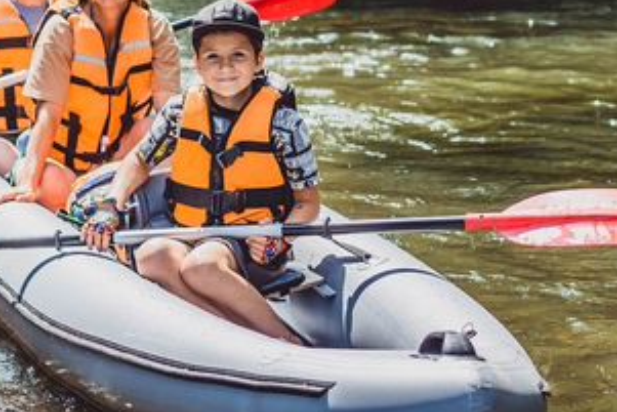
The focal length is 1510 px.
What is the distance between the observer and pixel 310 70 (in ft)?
24.6

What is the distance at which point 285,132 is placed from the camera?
368 cm

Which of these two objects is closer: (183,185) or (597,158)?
(183,185)

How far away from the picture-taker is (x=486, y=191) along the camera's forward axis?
5.33 m

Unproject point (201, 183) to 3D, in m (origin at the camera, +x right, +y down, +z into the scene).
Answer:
(-0.27, -0.06, 3.75)

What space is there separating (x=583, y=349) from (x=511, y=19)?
4.93 m

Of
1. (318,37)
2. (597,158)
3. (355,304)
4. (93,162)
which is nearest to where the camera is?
(355,304)

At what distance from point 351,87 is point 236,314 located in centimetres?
363

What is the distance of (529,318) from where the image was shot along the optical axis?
4.18 meters

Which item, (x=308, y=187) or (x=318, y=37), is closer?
(x=308, y=187)

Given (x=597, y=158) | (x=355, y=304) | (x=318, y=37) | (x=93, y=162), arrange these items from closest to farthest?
1. (x=355, y=304)
2. (x=93, y=162)
3. (x=597, y=158)
4. (x=318, y=37)

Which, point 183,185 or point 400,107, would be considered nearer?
point 183,185

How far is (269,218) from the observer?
12.3ft

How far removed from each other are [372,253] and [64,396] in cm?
84

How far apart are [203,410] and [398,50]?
4.90m

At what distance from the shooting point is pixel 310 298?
3.67 m

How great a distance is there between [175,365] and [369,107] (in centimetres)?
353

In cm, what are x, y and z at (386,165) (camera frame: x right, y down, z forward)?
(29, -16, 574)

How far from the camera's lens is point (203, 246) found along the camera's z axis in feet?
11.9

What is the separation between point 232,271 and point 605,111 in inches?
129

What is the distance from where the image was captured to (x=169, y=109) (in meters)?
3.78

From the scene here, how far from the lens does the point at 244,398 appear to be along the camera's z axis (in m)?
3.12

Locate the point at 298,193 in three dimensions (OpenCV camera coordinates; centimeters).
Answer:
(-3, -3, 371)
